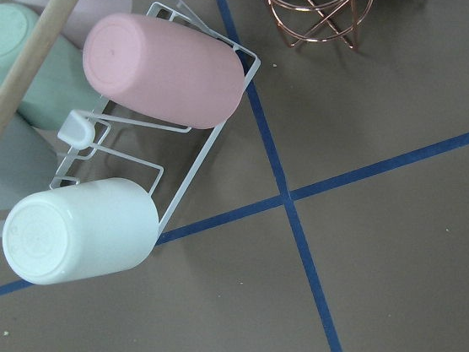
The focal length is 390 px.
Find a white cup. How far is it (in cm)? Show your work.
Location: (93, 229)
Opposite edges: (72, 186), (89, 277)
Size in pixels = √((89 − 72)² + (277 − 186)²) = 93 px
True size ≈ 6.2 cm
Distance from the camera = focal length × true size / size in pixels = 390 × 6.2 / 93 = 26.0 cm
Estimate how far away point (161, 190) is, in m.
0.40
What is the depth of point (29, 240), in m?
0.24
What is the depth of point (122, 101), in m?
0.26
